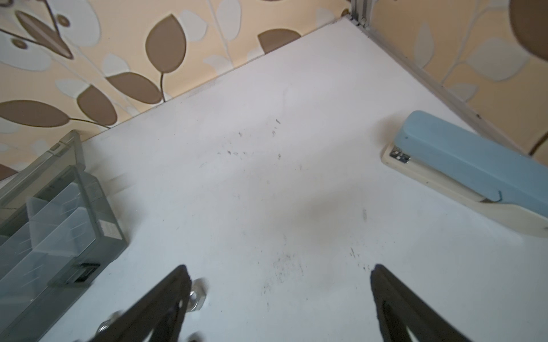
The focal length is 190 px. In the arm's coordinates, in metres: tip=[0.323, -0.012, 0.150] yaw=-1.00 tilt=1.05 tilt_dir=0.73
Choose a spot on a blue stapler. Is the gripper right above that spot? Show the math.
Blue stapler: at (469, 168)
Going straight down, the gripper lands at: (313, 288)
Gap right in the image ≈ 0.159 m
Gap up in the image ≈ 0.088 m
Image right, in the arm's axes = (cos(yaw), sin(yaw)) = (cos(-1.00), sin(-1.00)) = (0.540, -0.841)
Image up, in the arm's axes = (-sin(yaw), cos(yaw)) = (0.841, 0.540)
Move = gap right × image right + gap up × image up = 0.159 × (0.540, -0.841) + 0.088 × (0.841, 0.540) = (0.160, -0.086) m
New position = tip + move = (0.323, -0.012) + (0.160, -0.086) = (0.483, -0.098) m
Length of the move = √(0.160² + (-0.086)²) = 0.182 m
Lined up (within 0.02 m)? 0.182 ≥ 0.02, so no
